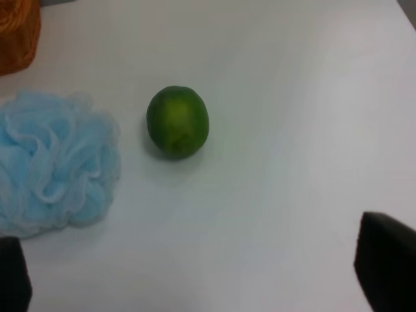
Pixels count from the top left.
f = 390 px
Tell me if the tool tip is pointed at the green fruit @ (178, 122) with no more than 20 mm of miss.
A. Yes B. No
B
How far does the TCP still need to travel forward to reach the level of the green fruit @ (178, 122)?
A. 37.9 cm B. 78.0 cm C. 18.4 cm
C
